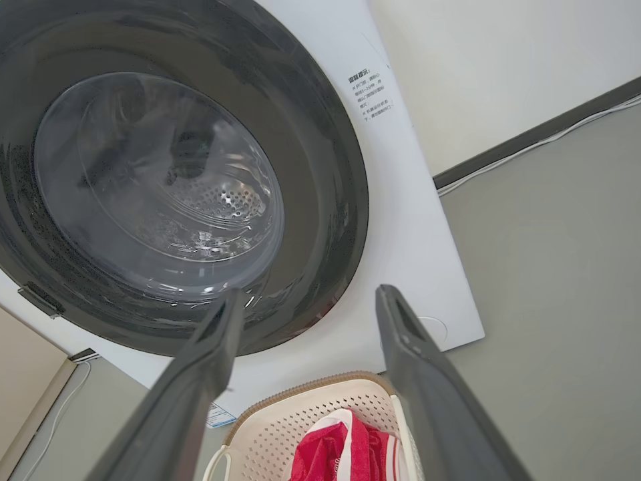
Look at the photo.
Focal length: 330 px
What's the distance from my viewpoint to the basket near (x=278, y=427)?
Around 526 mm

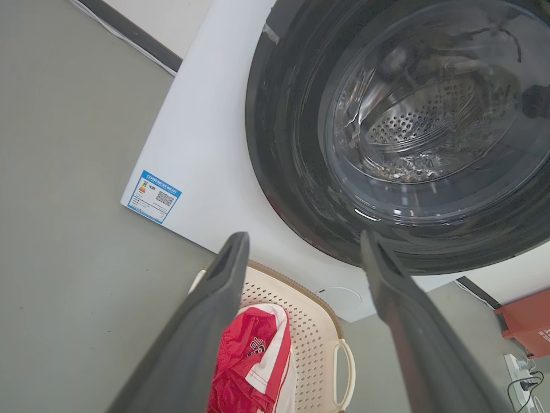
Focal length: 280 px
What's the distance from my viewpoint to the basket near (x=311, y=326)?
Around 550 mm

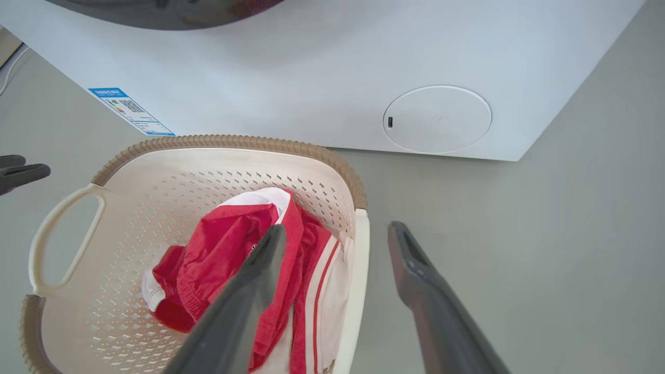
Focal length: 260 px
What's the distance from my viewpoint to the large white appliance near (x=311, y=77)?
Around 271 mm

